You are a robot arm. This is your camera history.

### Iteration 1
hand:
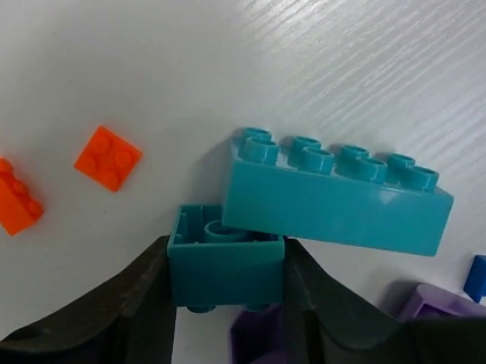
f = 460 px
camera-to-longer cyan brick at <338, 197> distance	12.4 centimetres.

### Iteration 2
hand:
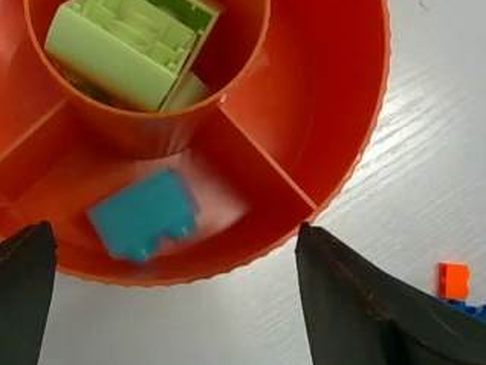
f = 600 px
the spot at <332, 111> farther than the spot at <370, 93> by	3.2 centimetres.
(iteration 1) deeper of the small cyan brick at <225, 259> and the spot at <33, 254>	The spot at <33, 254>.

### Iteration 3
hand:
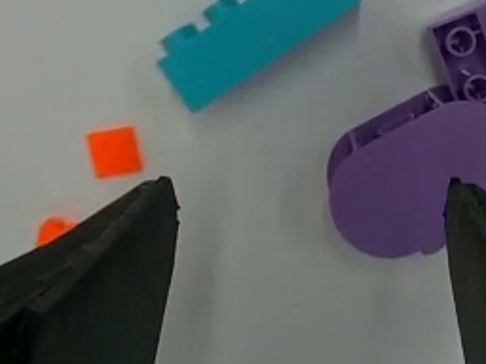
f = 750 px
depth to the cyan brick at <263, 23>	21.6 centimetres.
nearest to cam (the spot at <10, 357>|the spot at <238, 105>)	The spot at <10, 357>.
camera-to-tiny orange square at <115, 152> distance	26.2 centimetres.

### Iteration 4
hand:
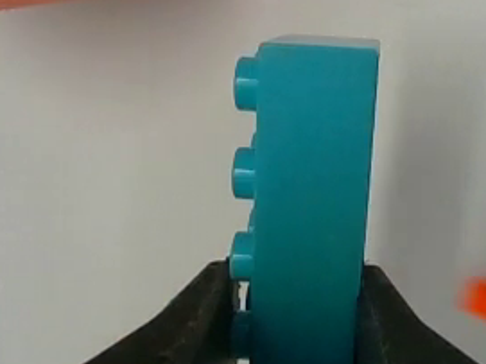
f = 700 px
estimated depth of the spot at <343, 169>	12.1 centimetres.
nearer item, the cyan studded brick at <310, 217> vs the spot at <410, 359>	The spot at <410, 359>.

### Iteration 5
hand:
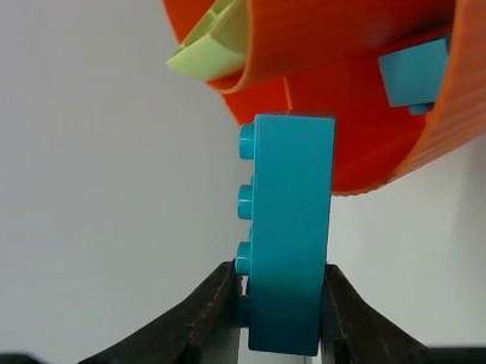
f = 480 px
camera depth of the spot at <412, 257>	29.1 centimetres.
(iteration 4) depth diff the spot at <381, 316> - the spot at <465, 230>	-13.7 centimetres.

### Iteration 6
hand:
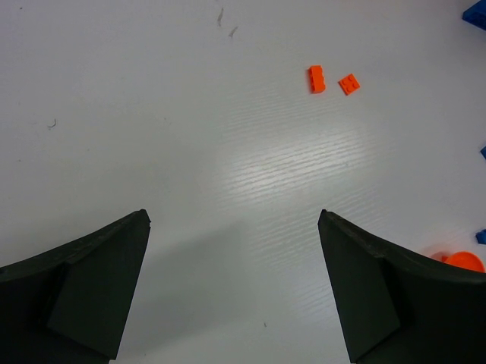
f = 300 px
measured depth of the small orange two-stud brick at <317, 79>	27.4 centimetres.
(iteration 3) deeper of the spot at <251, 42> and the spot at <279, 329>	The spot at <279, 329>.
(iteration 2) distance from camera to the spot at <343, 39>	21.4 centimetres.
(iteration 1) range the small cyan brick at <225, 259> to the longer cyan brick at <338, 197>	3.6 centimetres.
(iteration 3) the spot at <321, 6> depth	21.3 centimetres.
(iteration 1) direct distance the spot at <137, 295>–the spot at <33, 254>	7.9 centimetres.
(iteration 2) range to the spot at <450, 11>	29.3 centimetres.
